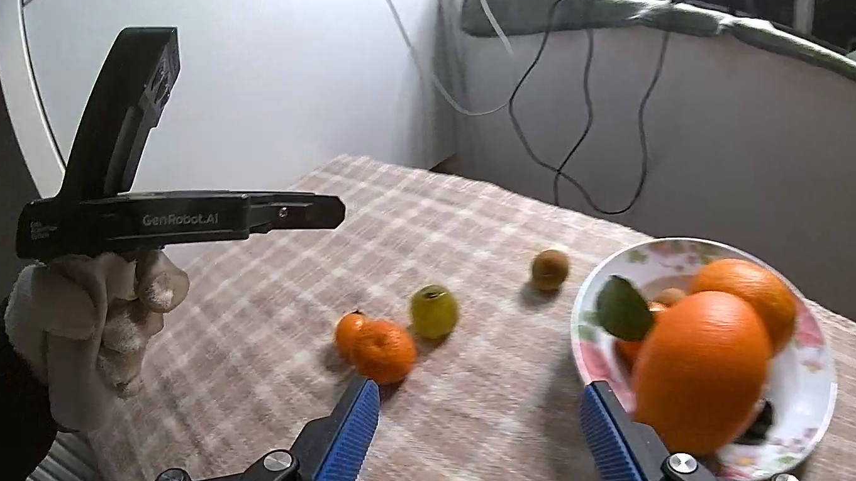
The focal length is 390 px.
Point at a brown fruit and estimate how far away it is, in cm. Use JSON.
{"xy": [550, 269], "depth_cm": 26.6}
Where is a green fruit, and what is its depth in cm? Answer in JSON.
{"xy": [434, 310], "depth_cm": 24.2}
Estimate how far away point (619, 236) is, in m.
0.319
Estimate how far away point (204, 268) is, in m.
0.344
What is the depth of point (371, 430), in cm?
10.7
